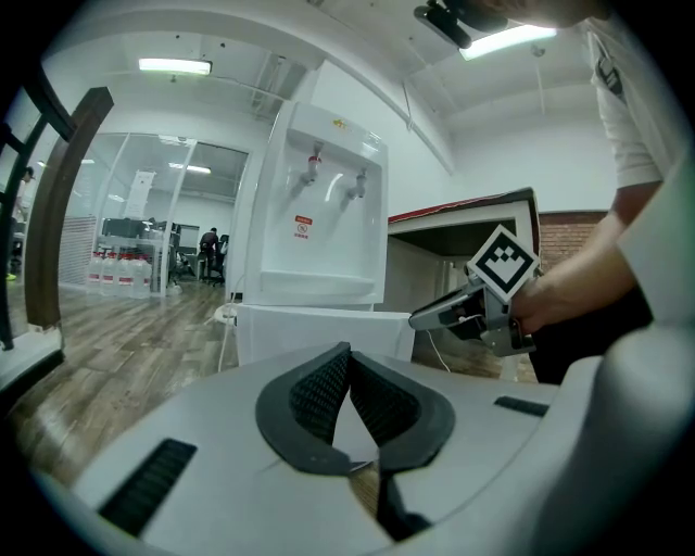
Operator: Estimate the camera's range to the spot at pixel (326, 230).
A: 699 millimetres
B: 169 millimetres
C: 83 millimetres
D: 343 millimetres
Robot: D
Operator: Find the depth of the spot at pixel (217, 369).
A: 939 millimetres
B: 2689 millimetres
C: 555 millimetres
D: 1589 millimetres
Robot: C
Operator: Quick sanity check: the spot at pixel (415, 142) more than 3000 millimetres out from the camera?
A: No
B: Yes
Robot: A
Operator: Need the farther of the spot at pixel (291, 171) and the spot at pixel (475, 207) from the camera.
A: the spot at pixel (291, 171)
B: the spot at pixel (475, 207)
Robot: B
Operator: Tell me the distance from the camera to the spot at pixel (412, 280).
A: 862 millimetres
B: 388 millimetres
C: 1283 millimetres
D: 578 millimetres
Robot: C
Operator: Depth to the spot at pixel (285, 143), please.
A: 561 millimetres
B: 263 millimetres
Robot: B
